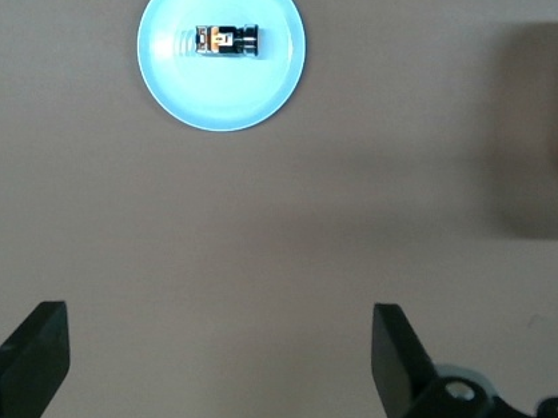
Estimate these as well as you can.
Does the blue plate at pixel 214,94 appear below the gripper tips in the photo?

No

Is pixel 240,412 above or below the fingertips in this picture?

Below

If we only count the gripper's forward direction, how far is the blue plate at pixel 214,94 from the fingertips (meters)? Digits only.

0.432

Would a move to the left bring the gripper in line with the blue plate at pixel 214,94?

Yes

